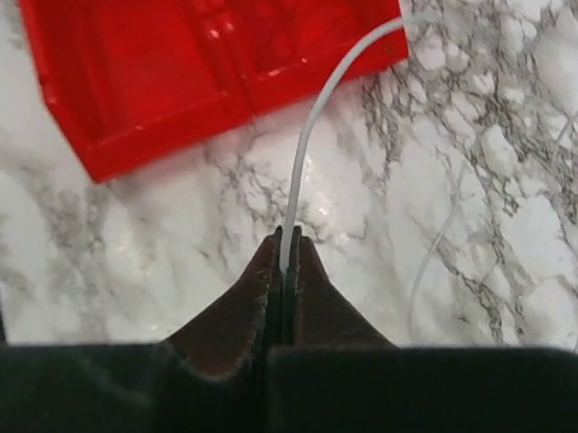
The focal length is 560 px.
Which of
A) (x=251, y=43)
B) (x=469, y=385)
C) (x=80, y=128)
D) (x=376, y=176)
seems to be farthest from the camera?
(x=251, y=43)

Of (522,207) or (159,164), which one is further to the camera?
(159,164)

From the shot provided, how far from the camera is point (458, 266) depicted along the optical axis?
372 millimetres

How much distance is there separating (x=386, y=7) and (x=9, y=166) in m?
0.30

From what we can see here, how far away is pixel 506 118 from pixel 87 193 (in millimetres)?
314

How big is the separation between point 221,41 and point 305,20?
0.350ft

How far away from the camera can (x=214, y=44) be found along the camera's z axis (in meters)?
0.36

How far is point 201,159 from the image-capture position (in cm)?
41.4

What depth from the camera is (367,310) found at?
0.37 meters

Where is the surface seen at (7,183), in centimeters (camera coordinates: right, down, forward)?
(-21.2, -2.5, 42.5)

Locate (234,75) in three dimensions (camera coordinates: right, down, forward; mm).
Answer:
(-37, -95, 370)

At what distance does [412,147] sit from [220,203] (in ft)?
0.47

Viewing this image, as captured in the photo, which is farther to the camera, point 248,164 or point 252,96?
point 248,164

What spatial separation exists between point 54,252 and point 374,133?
0.806 ft

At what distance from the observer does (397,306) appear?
369 millimetres

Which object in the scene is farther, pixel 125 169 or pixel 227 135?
pixel 227 135

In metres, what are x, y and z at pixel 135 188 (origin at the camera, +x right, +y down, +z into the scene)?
(-0.113, -0.021, 0.413)

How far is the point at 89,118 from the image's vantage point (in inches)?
15.78

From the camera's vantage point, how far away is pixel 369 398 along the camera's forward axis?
0.108 feet

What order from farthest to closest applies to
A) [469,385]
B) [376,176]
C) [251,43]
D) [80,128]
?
[251,43] > [376,176] > [80,128] > [469,385]

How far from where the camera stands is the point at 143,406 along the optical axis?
36 millimetres

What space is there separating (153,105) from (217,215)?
0.10 m

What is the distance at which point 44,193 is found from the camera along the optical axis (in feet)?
1.38
